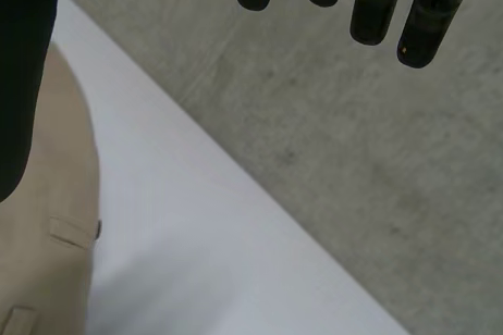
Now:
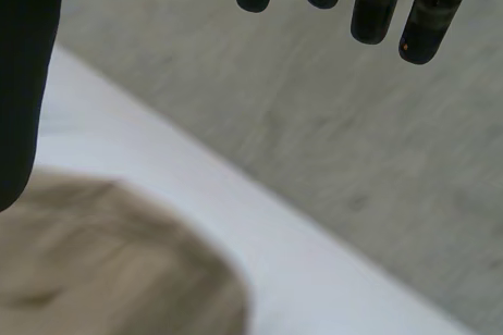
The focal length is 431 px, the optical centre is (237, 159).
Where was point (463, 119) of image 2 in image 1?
[395, 98]
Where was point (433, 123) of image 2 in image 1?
[368, 97]
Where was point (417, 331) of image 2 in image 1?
[314, 278]
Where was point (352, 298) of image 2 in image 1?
[262, 242]
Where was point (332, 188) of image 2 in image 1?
[267, 141]
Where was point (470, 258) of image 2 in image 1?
[375, 223]
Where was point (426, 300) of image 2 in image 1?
[330, 254]
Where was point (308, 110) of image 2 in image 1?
[258, 62]
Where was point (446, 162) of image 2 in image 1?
[372, 135]
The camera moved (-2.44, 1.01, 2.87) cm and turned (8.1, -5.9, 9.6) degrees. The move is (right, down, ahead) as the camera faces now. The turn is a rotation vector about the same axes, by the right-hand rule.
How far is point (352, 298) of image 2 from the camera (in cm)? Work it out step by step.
In image 1: (262, 242)
Lens distortion: small
Without the rotation = (262, 242) rotated by (-8.1, 5.9, -9.6) degrees = (328, 299)
Disparity in x = 328 - 352 = -24 px
Pixels from centre = 328 - 237 = 91 px
Depth = (focal length * move right - pixels from centre * move ahead) / disparity = (431 * (-2.44) - 91 * 2.87) / (-24) = (-1051.64 - 261.17) / (-24) = -1312.81 / (-24) = 54.7 cm
